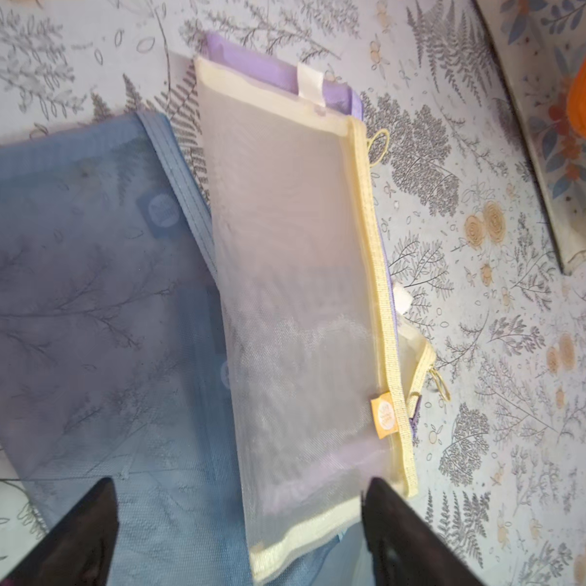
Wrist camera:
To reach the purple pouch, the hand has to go right.
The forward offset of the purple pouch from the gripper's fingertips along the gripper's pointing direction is 176 mm.
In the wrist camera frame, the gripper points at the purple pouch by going up.
